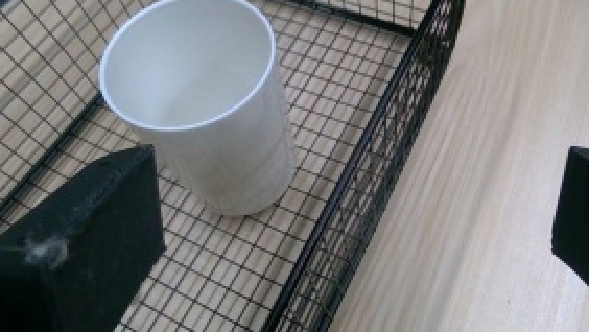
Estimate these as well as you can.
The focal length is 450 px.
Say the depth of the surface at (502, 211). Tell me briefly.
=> About 24.9 centimeters.
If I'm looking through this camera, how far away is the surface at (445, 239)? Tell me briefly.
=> Roughly 24.7 centimeters from the viewpoint.
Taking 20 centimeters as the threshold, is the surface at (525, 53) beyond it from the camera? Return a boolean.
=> True
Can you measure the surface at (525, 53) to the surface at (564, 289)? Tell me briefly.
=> Approximately 15.6 centimeters.
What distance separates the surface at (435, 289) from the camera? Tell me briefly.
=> Depth: 23.6 centimeters.
